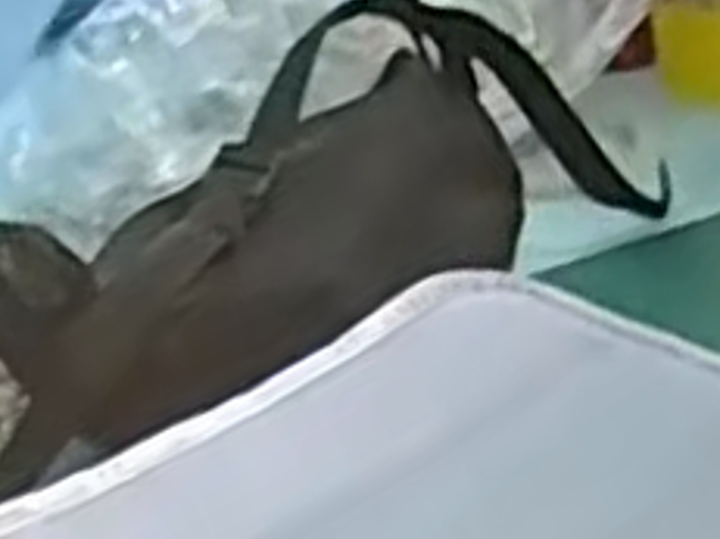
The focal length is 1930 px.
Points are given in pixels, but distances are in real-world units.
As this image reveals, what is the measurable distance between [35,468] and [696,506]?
379 millimetres

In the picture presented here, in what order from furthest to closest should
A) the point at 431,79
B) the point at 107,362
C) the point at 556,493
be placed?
the point at 431,79 → the point at 107,362 → the point at 556,493

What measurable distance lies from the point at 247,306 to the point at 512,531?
293 mm

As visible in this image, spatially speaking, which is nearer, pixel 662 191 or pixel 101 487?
pixel 101 487

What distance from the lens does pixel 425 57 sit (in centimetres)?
90.5

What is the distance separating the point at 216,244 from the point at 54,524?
0.229 m

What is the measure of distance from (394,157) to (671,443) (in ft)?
1.175

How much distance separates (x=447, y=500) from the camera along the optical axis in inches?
20.96

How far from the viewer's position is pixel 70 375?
79.1 centimetres

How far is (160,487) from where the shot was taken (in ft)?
1.923

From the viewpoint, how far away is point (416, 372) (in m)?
0.614

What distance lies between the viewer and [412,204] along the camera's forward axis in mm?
851

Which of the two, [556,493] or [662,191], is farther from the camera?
[662,191]

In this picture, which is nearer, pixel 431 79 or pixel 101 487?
pixel 101 487

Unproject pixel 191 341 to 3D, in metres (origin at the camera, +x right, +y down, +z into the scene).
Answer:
(-0.066, 0.029, 0.775)

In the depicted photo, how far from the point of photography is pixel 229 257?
31.22 inches

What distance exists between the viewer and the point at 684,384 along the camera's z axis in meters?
0.552

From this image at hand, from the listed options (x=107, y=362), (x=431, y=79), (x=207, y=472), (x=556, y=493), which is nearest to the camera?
(x=556, y=493)

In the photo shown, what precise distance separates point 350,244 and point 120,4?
35.3 centimetres

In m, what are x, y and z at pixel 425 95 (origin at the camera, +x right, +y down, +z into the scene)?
(0.030, -0.081, 0.896)

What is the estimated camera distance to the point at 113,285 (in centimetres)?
77.7

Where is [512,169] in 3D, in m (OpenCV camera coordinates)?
(0.071, -0.047, 0.901)
